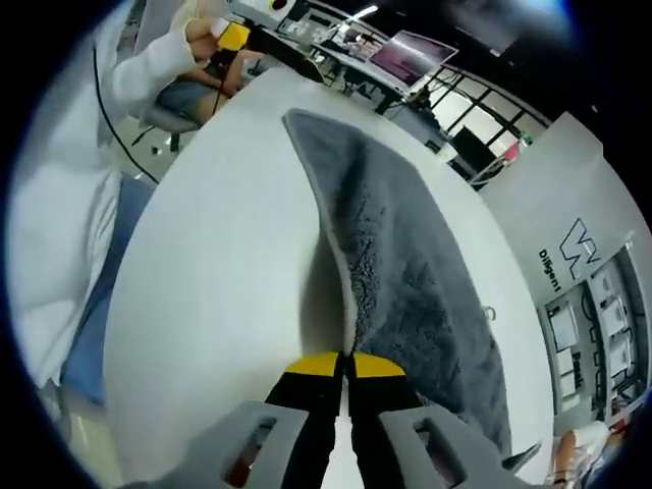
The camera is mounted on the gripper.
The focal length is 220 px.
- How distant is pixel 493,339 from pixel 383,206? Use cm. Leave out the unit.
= 25.8
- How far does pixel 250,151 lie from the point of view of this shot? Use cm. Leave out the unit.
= 19.6
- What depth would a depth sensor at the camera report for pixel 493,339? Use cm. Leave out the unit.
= 24.2
